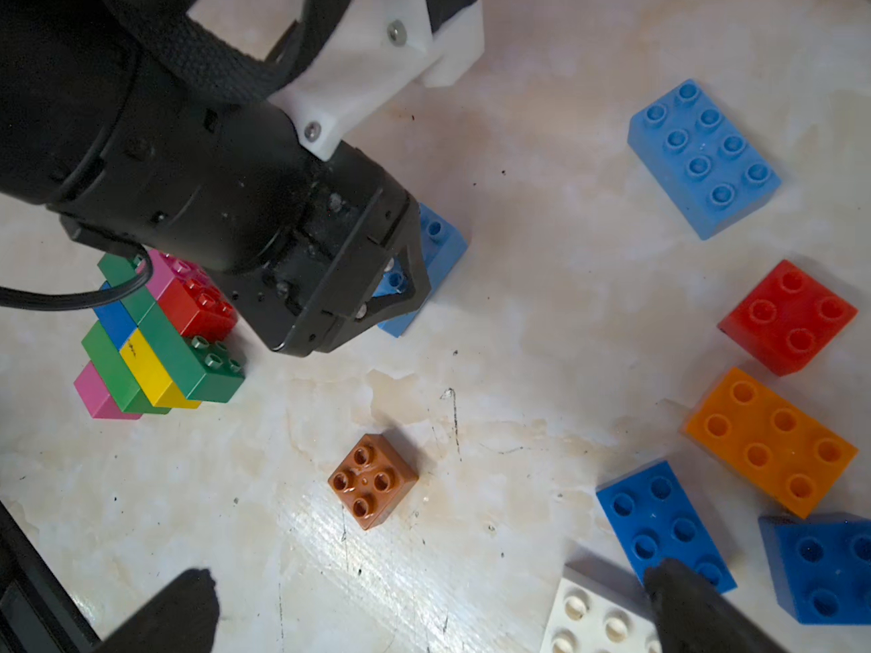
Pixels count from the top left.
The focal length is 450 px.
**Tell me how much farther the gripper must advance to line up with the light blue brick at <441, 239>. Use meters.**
0.175 meters

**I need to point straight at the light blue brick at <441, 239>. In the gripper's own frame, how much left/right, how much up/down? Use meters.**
right: 0.002 meters and up: 0.024 meters

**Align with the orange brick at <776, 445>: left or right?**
right

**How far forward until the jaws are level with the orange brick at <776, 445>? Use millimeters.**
79 millimeters

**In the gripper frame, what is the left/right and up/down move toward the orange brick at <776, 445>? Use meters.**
right: 0.133 meters and down: 0.026 meters

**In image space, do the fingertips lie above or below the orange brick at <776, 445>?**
below

